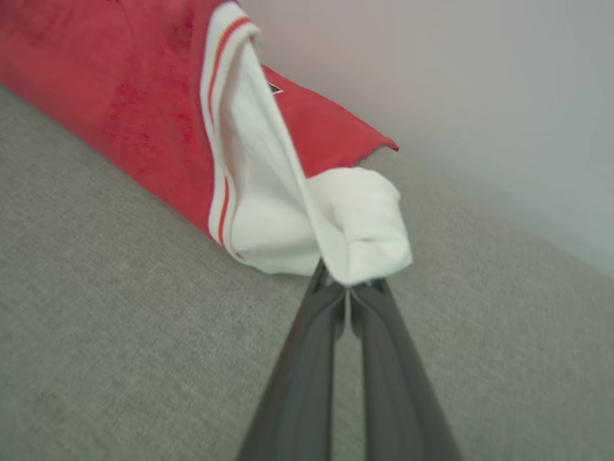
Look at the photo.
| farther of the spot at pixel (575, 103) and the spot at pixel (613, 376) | The spot at pixel (575, 103). |
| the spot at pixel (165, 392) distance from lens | 15.4 cm. |
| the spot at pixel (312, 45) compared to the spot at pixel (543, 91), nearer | The spot at pixel (543, 91). |
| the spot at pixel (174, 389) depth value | 15.6 cm. |
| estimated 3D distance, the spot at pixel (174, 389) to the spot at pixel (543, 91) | 39.9 cm. |
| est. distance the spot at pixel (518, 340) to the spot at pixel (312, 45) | 38.6 cm. |
